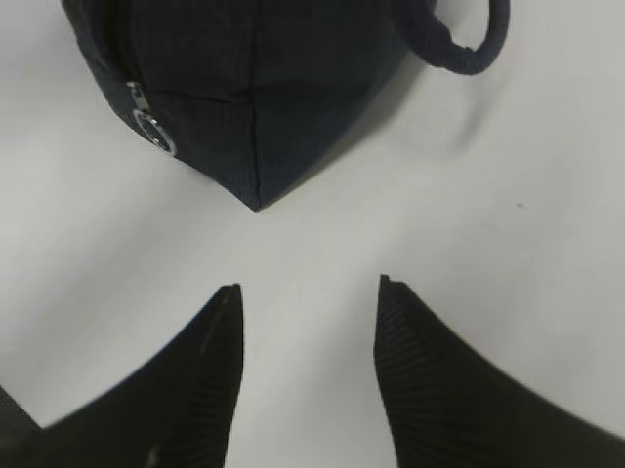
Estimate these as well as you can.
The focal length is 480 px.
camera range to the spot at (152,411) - 0.068 metres
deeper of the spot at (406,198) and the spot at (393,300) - the spot at (406,198)
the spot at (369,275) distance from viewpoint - 0.289 metres
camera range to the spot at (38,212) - 0.313 metres
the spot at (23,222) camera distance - 0.310 metres
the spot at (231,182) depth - 0.294 metres
